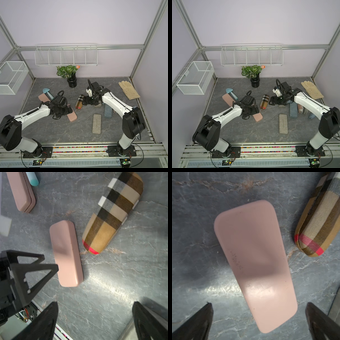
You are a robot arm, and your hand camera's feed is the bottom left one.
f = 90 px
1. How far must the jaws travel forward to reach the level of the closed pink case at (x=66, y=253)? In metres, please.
0.153
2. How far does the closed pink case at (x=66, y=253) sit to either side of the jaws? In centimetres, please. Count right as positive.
-7.1
